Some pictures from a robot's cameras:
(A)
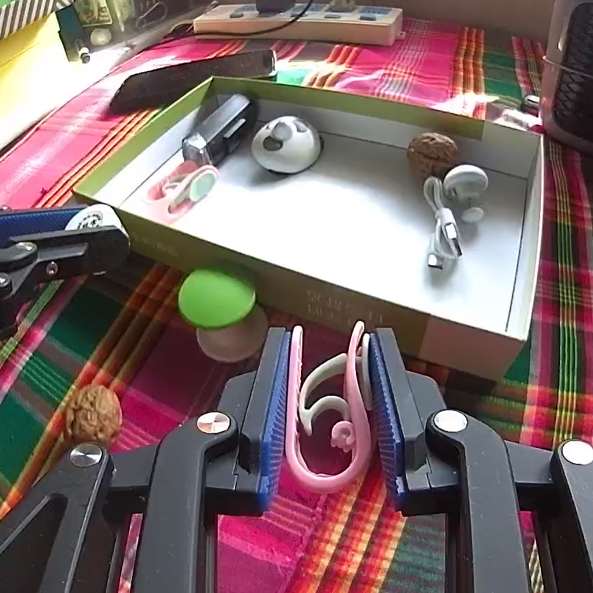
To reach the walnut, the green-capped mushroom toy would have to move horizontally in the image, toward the left.
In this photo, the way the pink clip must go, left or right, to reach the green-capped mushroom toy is left.
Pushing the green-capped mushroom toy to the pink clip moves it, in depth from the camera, closer
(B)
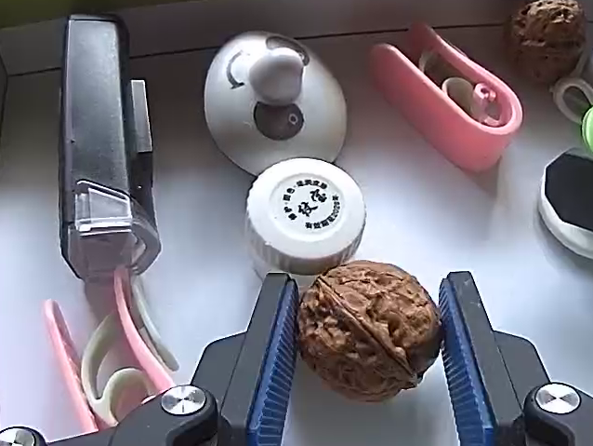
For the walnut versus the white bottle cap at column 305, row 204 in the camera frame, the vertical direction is down.
